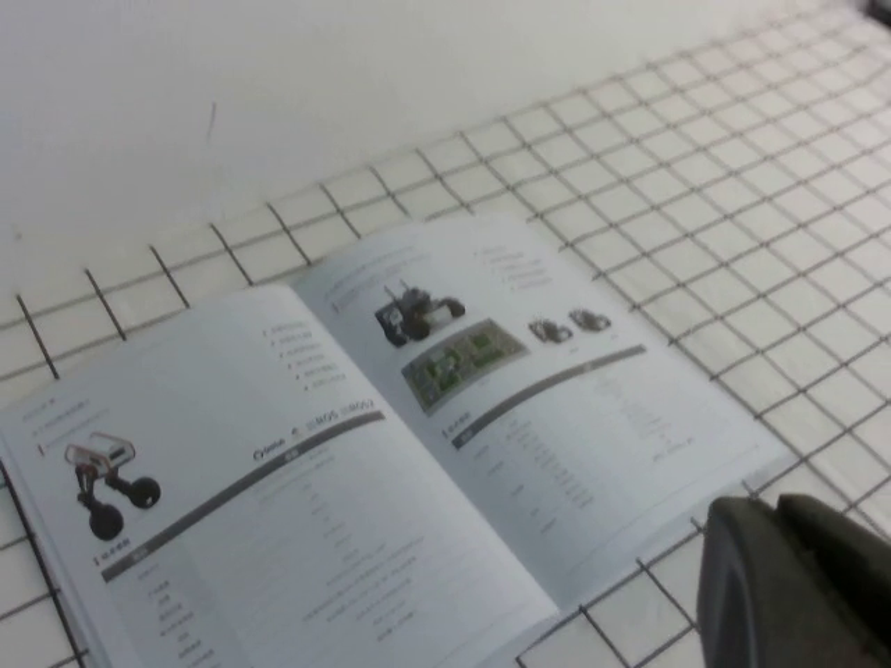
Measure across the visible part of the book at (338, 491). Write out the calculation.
Physical size ≈ 42.3 cm
Opposite edges: (71, 610), (669, 345)
Size in pixels = sqrt((669 - 71)^2 + (610 - 345)^2) = 654 px
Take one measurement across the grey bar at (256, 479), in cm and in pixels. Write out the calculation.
Physical size ≈ 17.5 cm
Opposite edges: (101, 572), (373, 411)
Size in pixels = sqrt((373 - 101)^2 + (572 - 411)^2) = 316 px
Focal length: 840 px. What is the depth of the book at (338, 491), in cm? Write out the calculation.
Depth = focal length * physical size / size in pixels = 840 * 42.3 / 654 = 54.3 cm
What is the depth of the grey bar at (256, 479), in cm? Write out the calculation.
Depth = focal length * physical size / size in pixels = 840 * 17.5 / 316 = 46.5 cm
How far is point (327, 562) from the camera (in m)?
0.453
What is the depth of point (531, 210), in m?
0.715
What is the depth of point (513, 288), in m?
0.628
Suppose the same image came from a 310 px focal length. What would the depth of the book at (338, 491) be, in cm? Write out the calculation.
Depth = focal length * physical size / size in pixels = 310 * 42.3 / 654 = 20.1 cm
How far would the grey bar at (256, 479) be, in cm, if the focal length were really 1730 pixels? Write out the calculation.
Depth = focal length * physical size / size in pixels = 1730 * 17.5 / 316 = 95.8 cm
